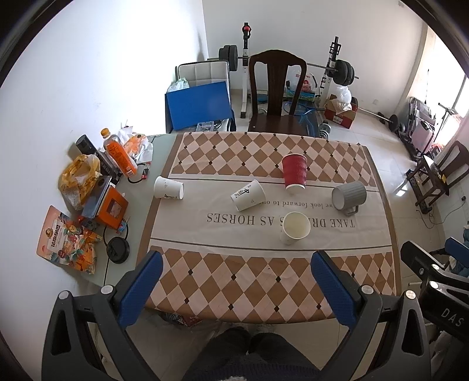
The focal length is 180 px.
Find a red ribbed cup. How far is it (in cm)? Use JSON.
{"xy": [294, 171], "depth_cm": 54.0}
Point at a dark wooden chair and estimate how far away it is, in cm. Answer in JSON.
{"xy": [275, 91], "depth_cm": 115.6}
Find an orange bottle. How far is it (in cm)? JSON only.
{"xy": [118, 154], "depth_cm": 53.2}
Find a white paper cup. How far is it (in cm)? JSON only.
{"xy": [293, 228], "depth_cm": 46.2}
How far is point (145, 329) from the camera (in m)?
0.757
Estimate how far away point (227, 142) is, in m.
0.708
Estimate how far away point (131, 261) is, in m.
0.478
